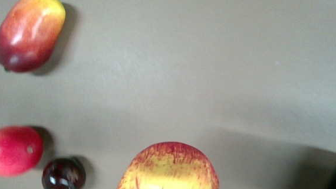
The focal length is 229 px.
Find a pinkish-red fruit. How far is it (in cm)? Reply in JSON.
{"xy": [12, 150], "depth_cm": 31.2}
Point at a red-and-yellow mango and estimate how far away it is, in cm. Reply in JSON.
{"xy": [29, 33], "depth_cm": 29.7}
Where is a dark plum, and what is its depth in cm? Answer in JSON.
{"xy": [63, 177], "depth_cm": 32.2}
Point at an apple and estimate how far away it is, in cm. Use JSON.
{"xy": [166, 182], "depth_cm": 12.1}
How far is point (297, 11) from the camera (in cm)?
30.3
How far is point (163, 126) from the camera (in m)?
0.34
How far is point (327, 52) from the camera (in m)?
0.31
